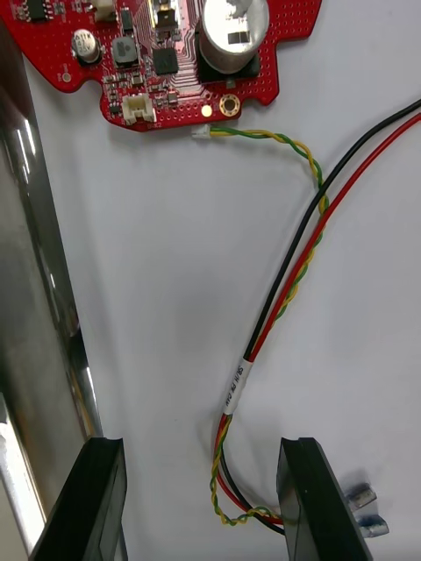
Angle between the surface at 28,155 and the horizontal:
53°
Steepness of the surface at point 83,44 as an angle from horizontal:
20°
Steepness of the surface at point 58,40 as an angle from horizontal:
7°
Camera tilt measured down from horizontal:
75°
